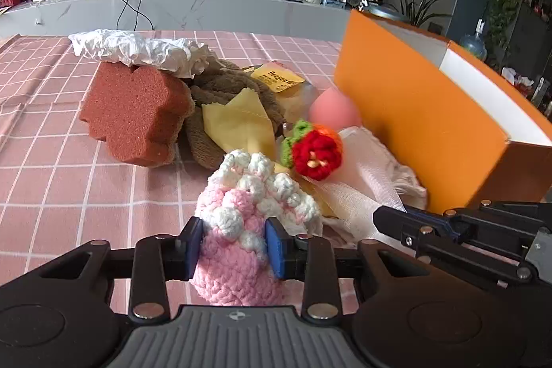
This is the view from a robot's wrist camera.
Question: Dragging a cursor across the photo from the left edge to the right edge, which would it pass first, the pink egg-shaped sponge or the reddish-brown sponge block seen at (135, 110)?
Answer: the reddish-brown sponge block

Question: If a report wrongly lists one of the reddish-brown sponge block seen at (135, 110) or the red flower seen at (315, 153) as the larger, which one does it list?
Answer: the red flower

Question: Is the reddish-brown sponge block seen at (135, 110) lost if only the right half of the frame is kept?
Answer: yes

